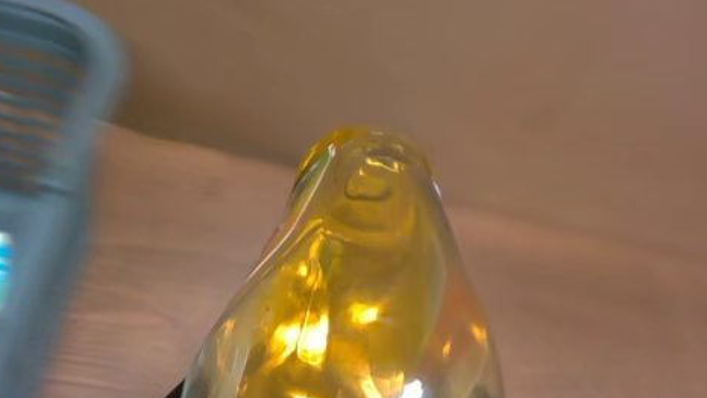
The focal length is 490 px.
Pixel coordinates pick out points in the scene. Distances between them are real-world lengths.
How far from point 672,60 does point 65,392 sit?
742mm

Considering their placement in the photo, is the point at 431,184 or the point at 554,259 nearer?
the point at 431,184

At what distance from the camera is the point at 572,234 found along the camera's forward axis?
2.763 ft

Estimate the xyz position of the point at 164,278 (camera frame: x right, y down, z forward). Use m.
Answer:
(-0.223, 0.094, 0.564)

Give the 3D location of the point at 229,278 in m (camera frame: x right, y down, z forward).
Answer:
(-0.152, 0.097, 0.592)

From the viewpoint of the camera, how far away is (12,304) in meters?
0.293

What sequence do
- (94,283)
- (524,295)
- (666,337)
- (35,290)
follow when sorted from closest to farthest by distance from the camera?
(35,290)
(94,283)
(524,295)
(666,337)

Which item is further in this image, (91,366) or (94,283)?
(94,283)

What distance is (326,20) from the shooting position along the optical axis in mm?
542

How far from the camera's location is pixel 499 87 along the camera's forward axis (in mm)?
611

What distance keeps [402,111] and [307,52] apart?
0.147 metres

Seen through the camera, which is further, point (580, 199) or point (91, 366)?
point (580, 199)

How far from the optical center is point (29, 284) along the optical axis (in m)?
0.295

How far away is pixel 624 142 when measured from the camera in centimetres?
68.3

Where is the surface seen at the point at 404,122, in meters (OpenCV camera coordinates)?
(0.065, -0.100, 0.656)

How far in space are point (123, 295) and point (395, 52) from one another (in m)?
0.413

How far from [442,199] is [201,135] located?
0.377 m

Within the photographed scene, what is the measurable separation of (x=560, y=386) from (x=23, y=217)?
69.5 cm

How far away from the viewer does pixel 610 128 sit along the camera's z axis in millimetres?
663

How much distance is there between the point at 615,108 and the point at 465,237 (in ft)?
0.857

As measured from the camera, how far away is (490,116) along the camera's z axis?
646mm

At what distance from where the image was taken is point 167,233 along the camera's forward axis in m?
0.598

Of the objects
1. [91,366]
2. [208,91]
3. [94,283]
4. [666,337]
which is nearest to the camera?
[91,366]
